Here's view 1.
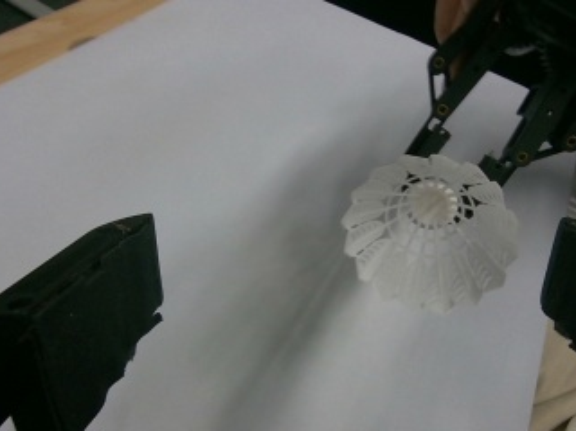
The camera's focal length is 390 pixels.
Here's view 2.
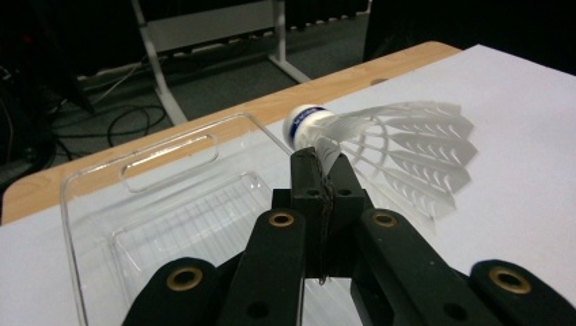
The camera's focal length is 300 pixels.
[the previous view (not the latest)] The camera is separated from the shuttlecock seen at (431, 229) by 16.4 centimeters.
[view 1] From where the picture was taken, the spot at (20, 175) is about 31.3 centimeters away.
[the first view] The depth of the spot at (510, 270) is 30.7 centimeters.
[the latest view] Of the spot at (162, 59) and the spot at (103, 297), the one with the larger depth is the spot at (162, 59).
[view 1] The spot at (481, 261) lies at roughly 14.8 centimeters from the camera.
